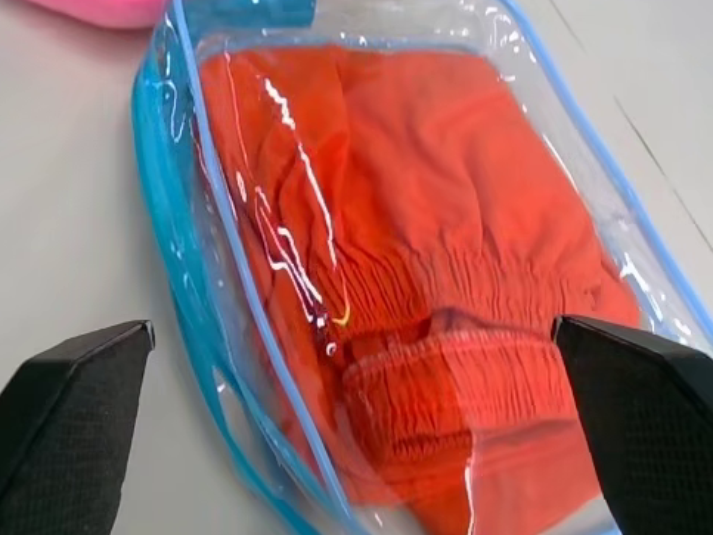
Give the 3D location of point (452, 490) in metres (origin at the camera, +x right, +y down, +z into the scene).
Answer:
(0.029, 0.068, 0.176)

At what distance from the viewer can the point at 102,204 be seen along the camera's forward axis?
20.3cm

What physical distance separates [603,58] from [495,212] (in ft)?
0.71

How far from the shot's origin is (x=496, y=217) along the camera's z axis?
0.23 metres

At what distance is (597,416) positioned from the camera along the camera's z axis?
0.09 meters

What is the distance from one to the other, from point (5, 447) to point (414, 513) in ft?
0.45

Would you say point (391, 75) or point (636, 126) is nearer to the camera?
point (391, 75)

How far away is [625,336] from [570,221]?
6.41 inches

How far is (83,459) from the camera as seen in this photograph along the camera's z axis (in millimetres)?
71

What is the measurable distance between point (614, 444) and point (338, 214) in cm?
13.1

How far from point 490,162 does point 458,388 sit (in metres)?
0.10

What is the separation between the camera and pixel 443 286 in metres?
0.20

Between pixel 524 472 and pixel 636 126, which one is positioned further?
pixel 636 126

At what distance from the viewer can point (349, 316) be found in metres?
0.18

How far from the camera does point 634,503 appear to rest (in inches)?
3.10

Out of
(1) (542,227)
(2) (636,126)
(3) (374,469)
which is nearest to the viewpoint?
(3) (374,469)

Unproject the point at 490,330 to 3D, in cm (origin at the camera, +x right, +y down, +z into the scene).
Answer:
(4.4, 2.1, 19.2)

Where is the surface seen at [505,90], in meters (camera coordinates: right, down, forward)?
(0.068, -0.082, 0.274)

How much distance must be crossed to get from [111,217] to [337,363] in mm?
95

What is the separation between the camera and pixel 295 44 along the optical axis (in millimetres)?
243

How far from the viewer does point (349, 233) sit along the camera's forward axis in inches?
7.74

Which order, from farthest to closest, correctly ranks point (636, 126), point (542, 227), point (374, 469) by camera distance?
point (636, 126)
point (542, 227)
point (374, 469)

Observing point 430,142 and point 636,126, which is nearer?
point 430,142
